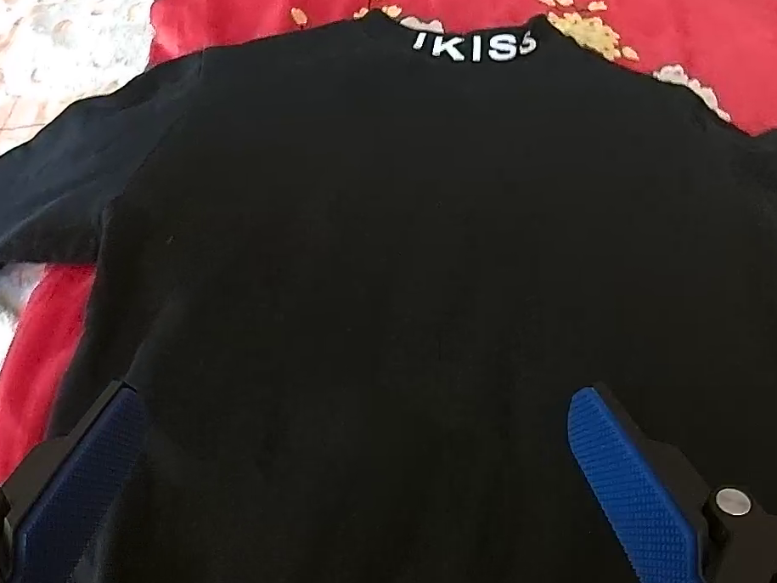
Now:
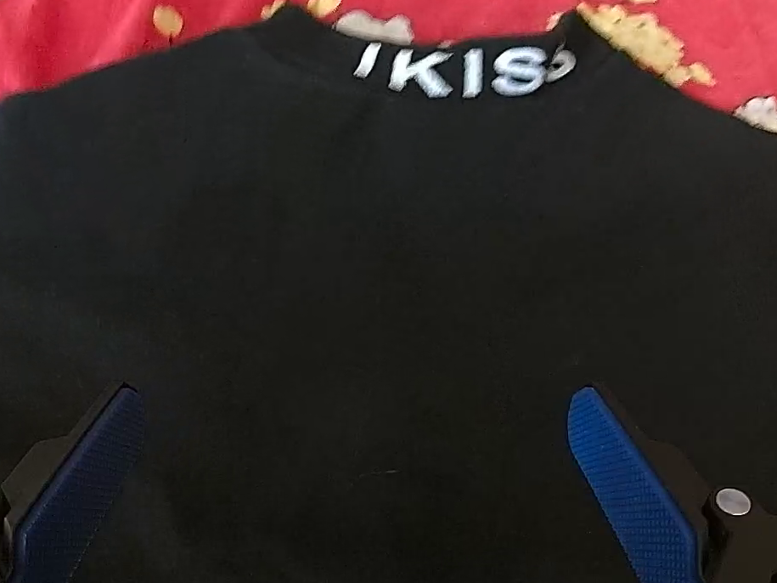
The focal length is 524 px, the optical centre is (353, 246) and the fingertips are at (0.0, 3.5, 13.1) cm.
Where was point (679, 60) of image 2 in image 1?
[615, 45]
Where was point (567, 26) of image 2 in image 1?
[534, 22]
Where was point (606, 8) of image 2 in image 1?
[568, 14]
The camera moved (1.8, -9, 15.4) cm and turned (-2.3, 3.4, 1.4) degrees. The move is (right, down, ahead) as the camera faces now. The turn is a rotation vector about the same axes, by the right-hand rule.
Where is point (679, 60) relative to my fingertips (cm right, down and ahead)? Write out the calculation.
In image 1: (615, 45)
Lens distortion: large, but it mostly cancels out here
Without the rotation = (615, 45) rotated by (2.3, -3.4, -1.4) degrees = (576, 20)
Parallax in x = 576 − 679 = -103 px
Pixels from centre = 576 − 353 = 223 px
Depth = (focal length × move right − pixels from centre × move ahead) / parallax = (524 × 1.8 − 223 × 15.4) / (-103) = (943.2 − 3434.2) / (-103) = -2491 / (-103) = 24.2 cm
Right of the camera ≈ 18.6 cm
Down from the camera ≈ -10.6 cm
From the fingertips = (right, down, depth) − fingertips = (18.6, -10.6, 24.2) − (0.0, 3.5, 13.1) = (18.6, -14.1, 11.1) cm
Between the fingers? no
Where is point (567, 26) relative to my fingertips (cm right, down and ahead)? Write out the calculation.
In image 1: (534, 22)
Lens distortion: too large to triangulate
Depth by eye ≈ 20.2 cm
Right of the camera ≈ 9.4 cm
Down from the camera ≈ -9.7 cm
From the fingertips = (right, down, depth) − fingertips = (9.4, -9.7, 20.2) − (0.0, 3.5, 13.1) = (9.4, -13.2, 7.1) cm
Between the fingers? no
